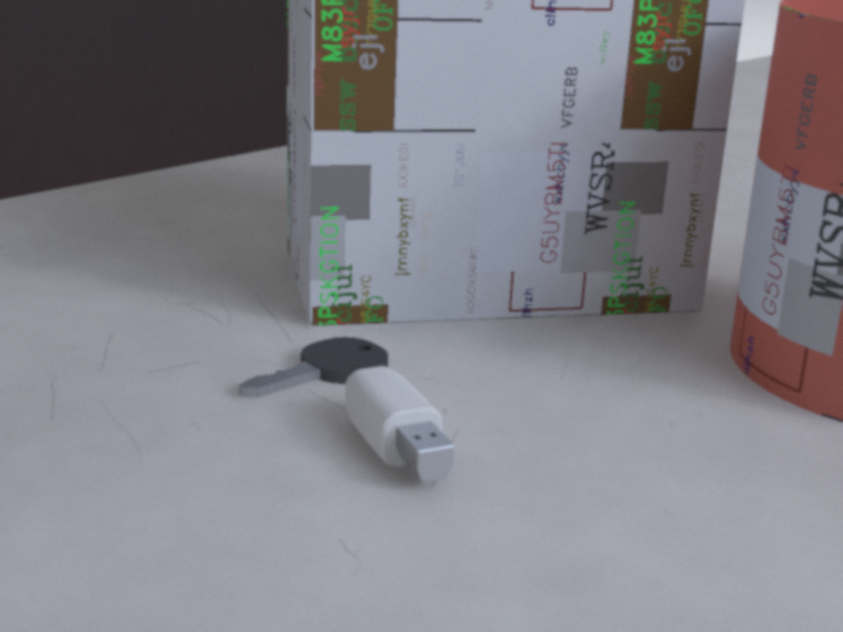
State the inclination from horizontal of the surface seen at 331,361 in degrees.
0
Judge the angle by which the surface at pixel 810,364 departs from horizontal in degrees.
89
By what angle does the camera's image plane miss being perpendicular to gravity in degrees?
69
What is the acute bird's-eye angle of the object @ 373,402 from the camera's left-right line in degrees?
66
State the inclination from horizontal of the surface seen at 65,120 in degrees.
90
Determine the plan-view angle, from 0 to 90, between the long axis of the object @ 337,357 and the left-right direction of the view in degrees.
41
